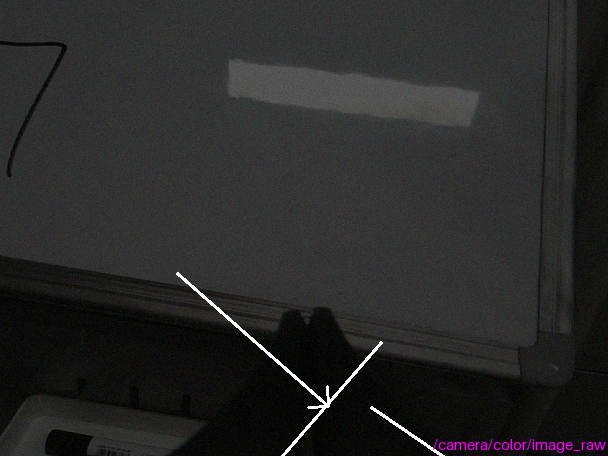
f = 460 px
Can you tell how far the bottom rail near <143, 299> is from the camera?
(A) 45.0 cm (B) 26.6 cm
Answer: B
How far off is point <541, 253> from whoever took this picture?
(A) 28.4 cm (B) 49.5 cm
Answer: A
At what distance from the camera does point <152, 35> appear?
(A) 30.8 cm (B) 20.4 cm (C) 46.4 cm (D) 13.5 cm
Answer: A
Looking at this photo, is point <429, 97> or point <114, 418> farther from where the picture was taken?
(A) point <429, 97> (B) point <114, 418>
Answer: B
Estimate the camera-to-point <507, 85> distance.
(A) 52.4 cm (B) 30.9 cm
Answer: B
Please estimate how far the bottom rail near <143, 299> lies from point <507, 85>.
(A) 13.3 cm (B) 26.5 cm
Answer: B
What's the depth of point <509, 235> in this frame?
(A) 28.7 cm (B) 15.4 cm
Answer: A
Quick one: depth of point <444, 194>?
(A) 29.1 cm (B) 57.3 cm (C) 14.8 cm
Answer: A
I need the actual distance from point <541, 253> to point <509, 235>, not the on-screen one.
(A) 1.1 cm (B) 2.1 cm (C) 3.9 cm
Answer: B
